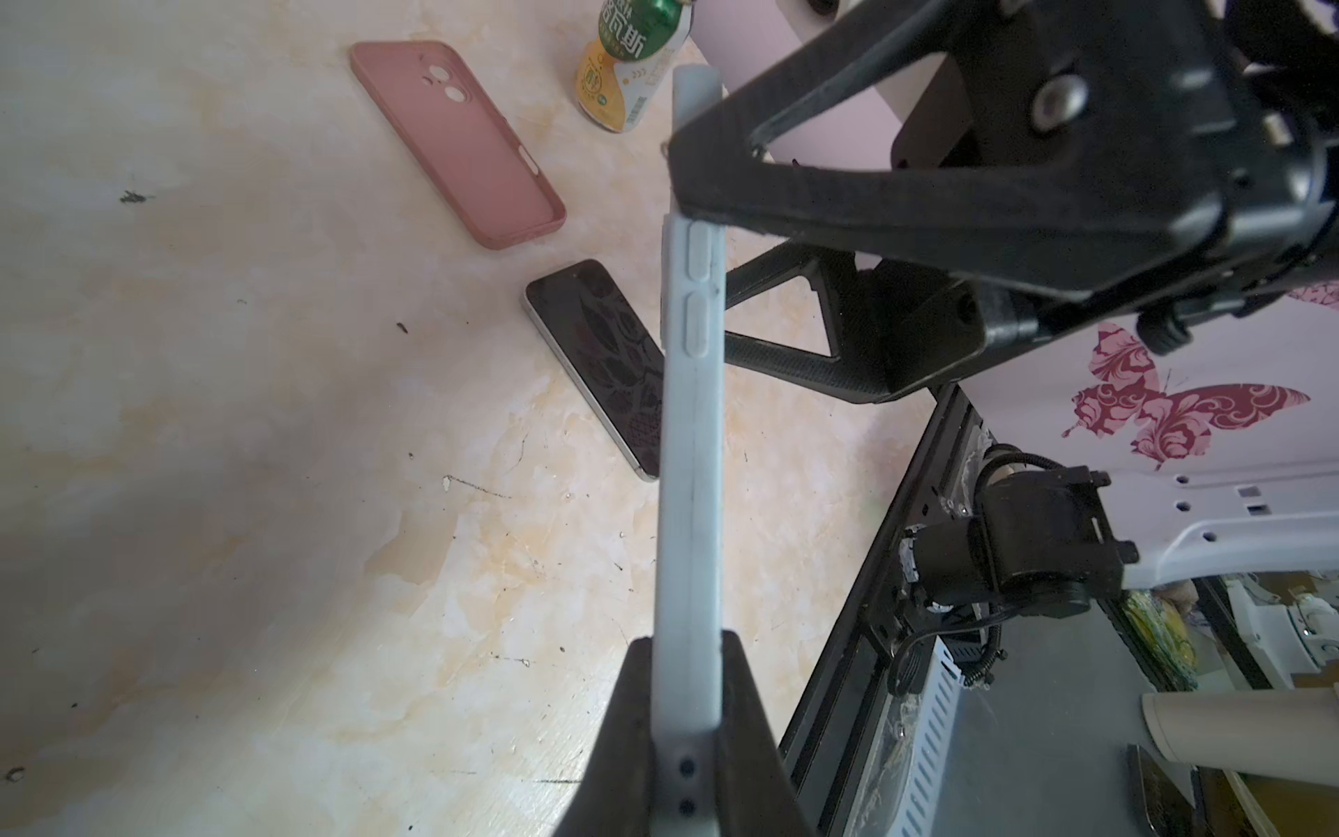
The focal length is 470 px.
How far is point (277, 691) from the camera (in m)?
0.177
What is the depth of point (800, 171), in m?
0.084
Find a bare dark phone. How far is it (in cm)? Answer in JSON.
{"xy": [598, 361], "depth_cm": 31.3}
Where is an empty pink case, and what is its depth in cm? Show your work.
Position in the image: (455, 138)
Edges: (390, 42), (532, 238)
Apparent size = √((532 - 390)² + (238 - 42)²) = 242 px
Physical size ≈ 16.0 cm
Distance = focal length · physical size / apparent size = 470 · 16.0 / 242 = 31.1 cm
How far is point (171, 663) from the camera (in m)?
0.165
